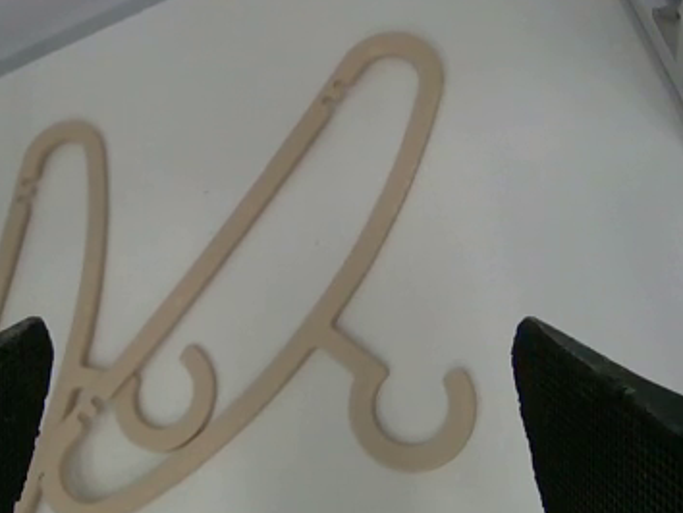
Query: Is the camera closer to the point at (x=109, y=157) than to the point at (x=491, y=309)? (yes/no)
Result: no
Query: What's the camera's distance to the point at (x=62, y=83)?
Result: It's 670 mm away.
Query: whats closer to the camera the point at (x=392, y=280) or the point at (x=164, y=56)
Result: It looks like the point at (x=392, y=280) is nearer.
Query: Give me the range from the camera to the point at (x=143, y=348).
Result: The depth is 548 mm.
Query: In this picture, how far from the camera is the point at (x=80, y=184)?
Result: Estimated at 624 mm.
Query: Checking: how far is the point at (x=109, y=157) from the point at (x=491, y=309)?
Result: Estimated: 342 mm.
Query: Calculate the distance from the point at (x=62, y=83) to the point at (x=164, y=56).
Result: That's roughly 108 mm.
Query: Please compute the straight-line distance between the point at (x=392, y=280) and the point at (x=143, y=348).
Result: The distance is about 190 mm.
